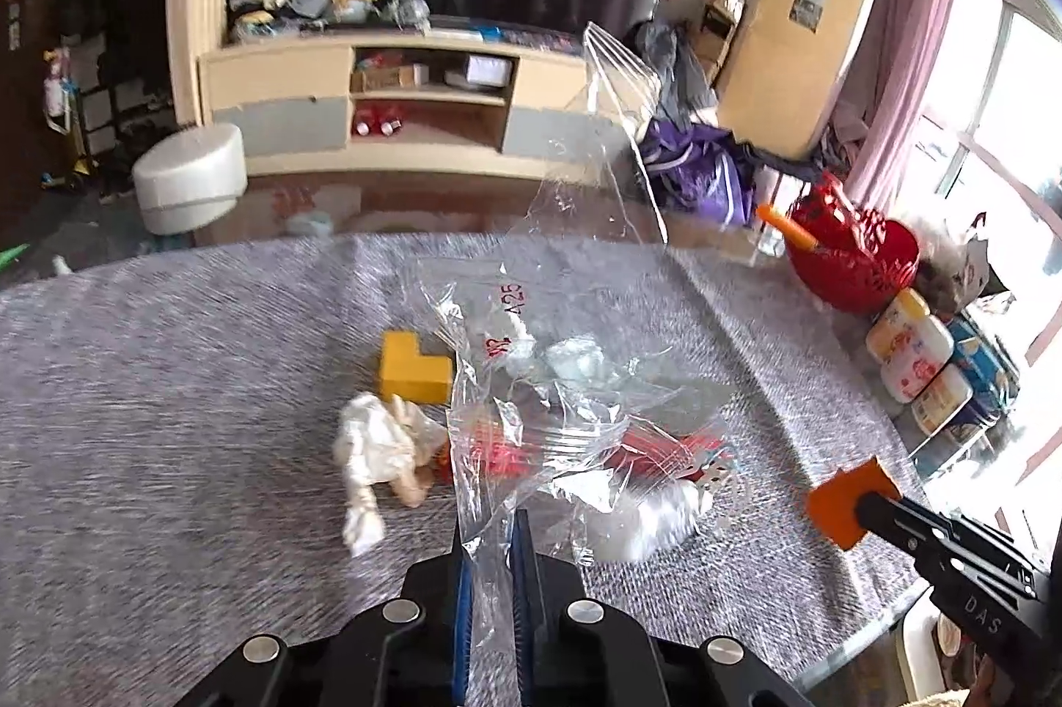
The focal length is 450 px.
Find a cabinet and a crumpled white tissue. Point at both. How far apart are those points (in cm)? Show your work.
Cabinet: at (406, 105), depth: about 131.1 cm
Crumpled white tissue: at (381, 445), depth: about 21.2 cm
Offset across the image: about 112.8 cm
Depth offset = 131.1 - 21.2 = 109.9 cm
Straight-line distance = sqrt(offset across the image^2 + depth offset^2) = sqrt(112.8^2 + 109.9^2) = 157.5 cm
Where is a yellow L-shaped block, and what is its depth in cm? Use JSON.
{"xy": [414, 376], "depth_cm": 25.1}
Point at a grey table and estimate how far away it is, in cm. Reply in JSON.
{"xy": [127, 394], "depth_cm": 22.7}
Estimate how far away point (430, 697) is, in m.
0.063
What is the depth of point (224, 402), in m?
0.240
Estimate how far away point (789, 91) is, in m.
1.159
